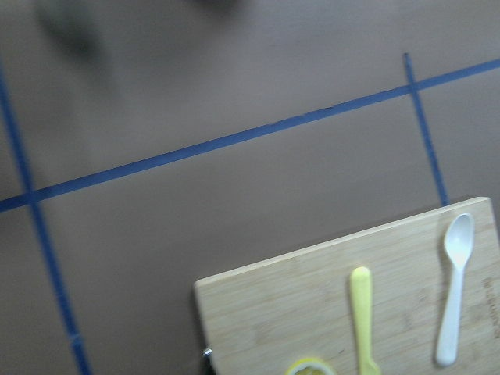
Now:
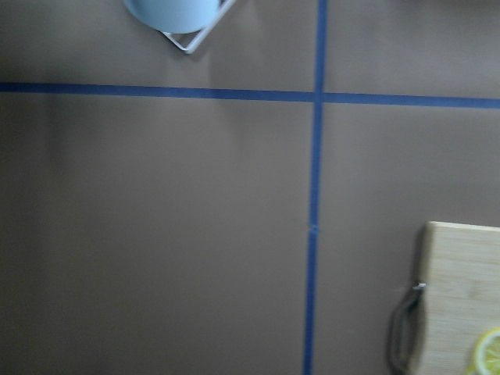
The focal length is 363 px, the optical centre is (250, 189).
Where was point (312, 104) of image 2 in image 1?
[26, 207]
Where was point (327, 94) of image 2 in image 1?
[40, 191]
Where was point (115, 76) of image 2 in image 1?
out of view
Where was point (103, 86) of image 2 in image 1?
out of view
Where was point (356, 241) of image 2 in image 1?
[128, 331]
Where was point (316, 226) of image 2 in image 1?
[77, 335]
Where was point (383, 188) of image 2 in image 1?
[136, 266]
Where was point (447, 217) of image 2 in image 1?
[212, 271]
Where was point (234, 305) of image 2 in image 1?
out of view
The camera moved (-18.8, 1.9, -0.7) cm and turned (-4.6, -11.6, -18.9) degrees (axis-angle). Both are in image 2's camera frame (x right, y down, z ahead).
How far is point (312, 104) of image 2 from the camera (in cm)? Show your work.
In image 1: (26, 207)
Lens distortion: small
Without the rotation = (26, 207) rotated by (4.6, 11.6, 18.9) degrees = (125, 122)
Parallax in x = 125 − 312 = -187 px
Pixels from centre = 125 − 250 = -125 px
Depth = (focal length × move right − pixels from centre × move ahead) ÷ parallax = (363 × (-18.8) − (-125) × (-0.7)) ÷ (-187) = (-6824.4 − 87.5) ÷ (-187) = -6911.9 ÷ (-187) = 37.0 cm
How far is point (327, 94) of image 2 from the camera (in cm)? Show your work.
In image 1: (40, 191)
Lens distortion: small
Without the rotation = (40, 191) rotated by (4.6, 11.6, 18.9) degrees = (140, 112)
Parallax in x = 140 − 327 = -187 px
Pixels from centre = 140 − 250 = -110 px
Depth = (focal length × move right − pixels from centre × move ahead) ÷ parallax = (363 × (-18.8) − (-110) × (-0.7)) ÷ (-187) = (-6824.4 − 77) ÷ (-187) = -6901.4 ÷ (-187) = 36.9 cm
